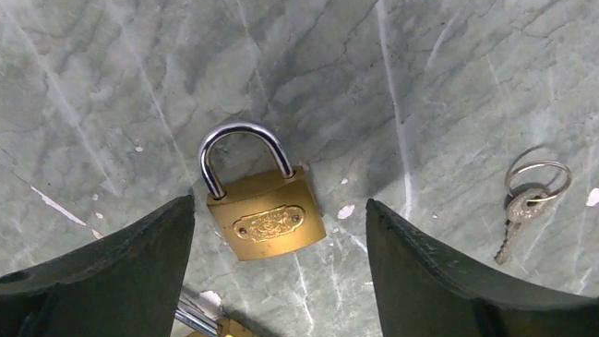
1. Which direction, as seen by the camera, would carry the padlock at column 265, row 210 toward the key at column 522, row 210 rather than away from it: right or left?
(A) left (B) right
B
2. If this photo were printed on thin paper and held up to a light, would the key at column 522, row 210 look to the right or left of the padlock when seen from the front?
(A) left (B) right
B
